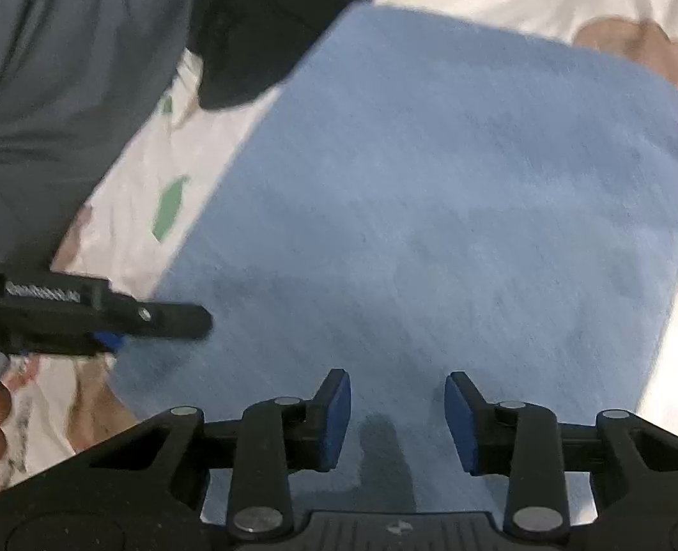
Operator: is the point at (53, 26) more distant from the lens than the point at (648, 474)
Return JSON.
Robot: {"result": true}
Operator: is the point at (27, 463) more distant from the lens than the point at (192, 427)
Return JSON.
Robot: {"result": true}
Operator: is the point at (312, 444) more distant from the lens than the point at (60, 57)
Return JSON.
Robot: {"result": false}
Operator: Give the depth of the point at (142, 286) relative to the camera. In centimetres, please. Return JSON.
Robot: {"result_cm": 40.8}
